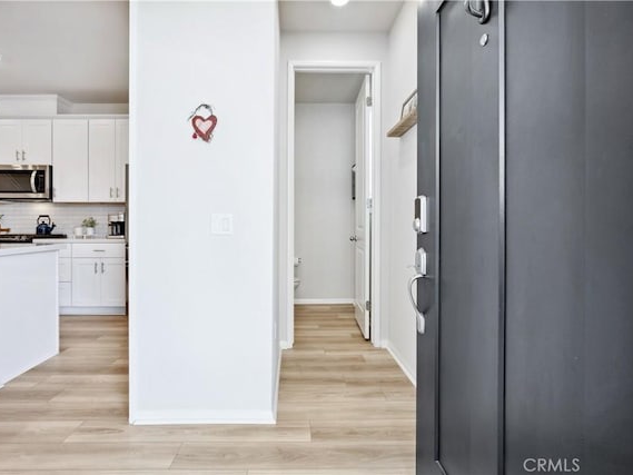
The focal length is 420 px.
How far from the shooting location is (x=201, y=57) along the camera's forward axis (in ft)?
7.30

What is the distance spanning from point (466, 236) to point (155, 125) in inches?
71.1

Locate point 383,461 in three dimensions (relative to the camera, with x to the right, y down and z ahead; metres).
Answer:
(0.30, 1.00, 1.91)

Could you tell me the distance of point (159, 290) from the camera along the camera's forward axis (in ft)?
7.34

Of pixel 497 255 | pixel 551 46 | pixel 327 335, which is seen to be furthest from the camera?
pixel 327 335

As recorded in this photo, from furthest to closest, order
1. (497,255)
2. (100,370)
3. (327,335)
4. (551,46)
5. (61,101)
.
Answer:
(61,101) > (327,335) > (100,370) > (497,255) > (551,46)

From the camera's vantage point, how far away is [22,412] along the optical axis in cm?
234

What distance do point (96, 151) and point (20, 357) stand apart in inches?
114

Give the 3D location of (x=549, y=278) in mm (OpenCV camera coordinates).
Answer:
(392, 70, 728)

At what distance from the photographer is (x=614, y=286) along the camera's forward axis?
0.59 m

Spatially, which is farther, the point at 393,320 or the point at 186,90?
the point at 393,320

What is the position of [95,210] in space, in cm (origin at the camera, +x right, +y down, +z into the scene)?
(-287, -35, 542)

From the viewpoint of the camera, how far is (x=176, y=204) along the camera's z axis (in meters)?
2.24

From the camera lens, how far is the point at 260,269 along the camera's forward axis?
2272 millimetres

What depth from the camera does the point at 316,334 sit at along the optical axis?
415cm

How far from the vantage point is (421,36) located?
4.41ft

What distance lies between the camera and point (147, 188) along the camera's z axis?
222cm

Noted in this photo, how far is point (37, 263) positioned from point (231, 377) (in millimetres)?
1982

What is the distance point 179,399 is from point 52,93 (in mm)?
4657

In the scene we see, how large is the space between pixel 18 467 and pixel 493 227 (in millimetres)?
2154

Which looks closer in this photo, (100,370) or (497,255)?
(497,255)

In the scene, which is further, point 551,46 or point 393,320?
point 393,320

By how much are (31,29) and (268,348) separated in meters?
3.40
